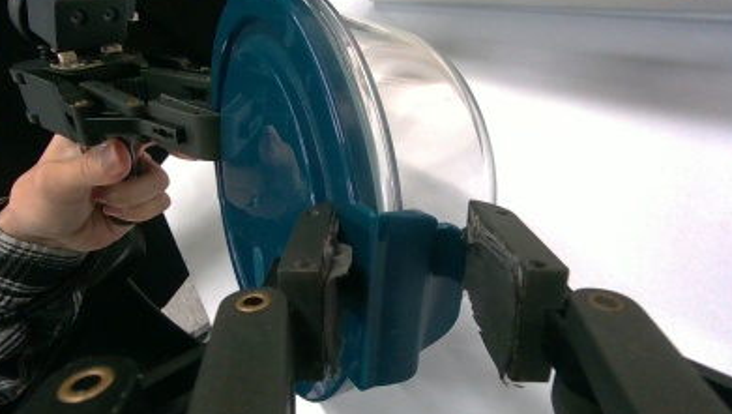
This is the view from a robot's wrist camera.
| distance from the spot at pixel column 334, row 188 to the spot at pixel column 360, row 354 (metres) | 0.042 |
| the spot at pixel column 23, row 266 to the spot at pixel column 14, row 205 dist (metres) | 0.062 |
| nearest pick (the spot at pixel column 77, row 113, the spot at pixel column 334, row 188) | spot at pixel column 334, row 188 |
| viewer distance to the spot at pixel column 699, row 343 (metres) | 0.134 |
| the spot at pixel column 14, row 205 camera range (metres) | 0.274 |
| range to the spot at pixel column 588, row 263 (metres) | 0.167 |
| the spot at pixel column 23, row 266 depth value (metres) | 0.308 |
